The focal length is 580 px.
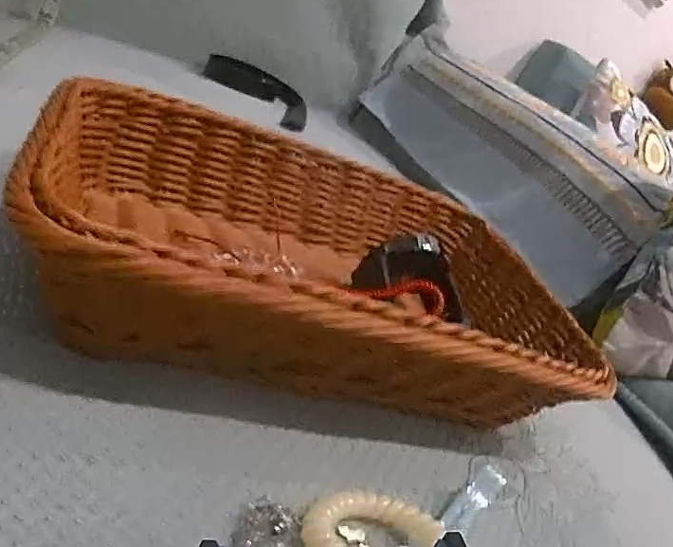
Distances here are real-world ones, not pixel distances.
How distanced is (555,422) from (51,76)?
22.57 inches

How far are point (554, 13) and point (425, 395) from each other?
149.2 cm

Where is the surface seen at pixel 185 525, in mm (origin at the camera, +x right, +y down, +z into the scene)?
(-46, 74, 159)

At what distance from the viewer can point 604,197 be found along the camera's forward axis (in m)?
0.646

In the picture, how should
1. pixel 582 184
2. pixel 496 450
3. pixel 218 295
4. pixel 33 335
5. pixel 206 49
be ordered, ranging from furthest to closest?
pixel 206 49
pixel 582 184
pixel 496 450
pixel 33 335
pixel 218 295

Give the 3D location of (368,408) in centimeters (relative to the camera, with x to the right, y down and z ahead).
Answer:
(1.5, 6.1, 26.1)

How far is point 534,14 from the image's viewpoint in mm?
1394

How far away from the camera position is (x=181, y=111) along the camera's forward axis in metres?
0.316

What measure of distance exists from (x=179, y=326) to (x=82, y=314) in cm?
3.5

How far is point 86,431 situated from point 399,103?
0.993m

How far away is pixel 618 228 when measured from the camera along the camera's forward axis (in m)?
0.607

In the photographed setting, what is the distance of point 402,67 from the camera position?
1.140 metres

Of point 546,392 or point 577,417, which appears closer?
point 546,392

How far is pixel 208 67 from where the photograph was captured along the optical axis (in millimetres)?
953

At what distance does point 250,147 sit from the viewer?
1.118 ft

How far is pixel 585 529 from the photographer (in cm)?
26.1

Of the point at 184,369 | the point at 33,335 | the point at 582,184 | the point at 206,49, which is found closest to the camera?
the point at 33,335

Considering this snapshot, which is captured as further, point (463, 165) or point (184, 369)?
point (463, 165)

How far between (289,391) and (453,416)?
88 millimetres

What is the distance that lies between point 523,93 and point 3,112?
833 millimetres

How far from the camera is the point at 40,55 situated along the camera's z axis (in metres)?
0.624

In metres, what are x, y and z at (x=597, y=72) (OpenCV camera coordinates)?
(0.625, -0.525, 1.281)
